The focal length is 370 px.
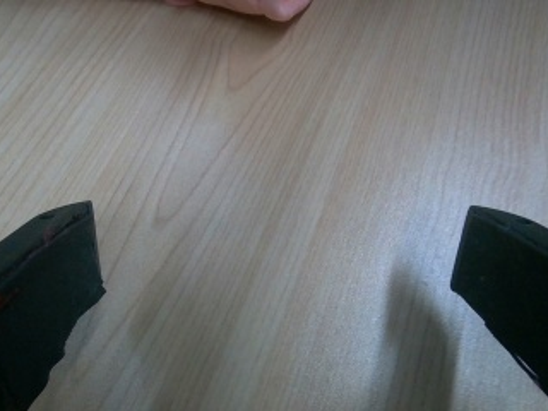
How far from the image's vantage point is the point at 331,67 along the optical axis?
0.475ft

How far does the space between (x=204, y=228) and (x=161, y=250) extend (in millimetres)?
15

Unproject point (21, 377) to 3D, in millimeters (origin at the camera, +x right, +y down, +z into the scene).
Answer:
(-43, 29, 59)

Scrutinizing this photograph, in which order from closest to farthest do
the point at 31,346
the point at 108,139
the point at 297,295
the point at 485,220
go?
the point at 31,346 < the point at 485,220 < the point at 297,295 < the point at 108,139

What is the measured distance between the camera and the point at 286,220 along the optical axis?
0.384 feet

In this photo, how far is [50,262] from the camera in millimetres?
67

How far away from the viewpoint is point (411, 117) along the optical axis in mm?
135

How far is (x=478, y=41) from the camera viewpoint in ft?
0.494

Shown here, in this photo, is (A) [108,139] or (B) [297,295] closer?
(B) [297,295]

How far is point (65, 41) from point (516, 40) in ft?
0.601

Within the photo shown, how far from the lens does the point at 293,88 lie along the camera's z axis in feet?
0.461

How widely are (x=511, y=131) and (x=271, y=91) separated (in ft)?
0.273

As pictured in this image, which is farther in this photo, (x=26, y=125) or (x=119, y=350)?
(x=26, y=125)

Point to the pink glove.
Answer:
(247,5)

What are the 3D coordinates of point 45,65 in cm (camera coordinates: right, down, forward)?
(-9.6, -5.9, 14.6)

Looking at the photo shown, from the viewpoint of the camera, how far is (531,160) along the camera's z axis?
0.127m

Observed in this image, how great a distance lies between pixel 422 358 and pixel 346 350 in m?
0.019

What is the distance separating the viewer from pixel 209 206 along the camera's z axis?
11.8 cm
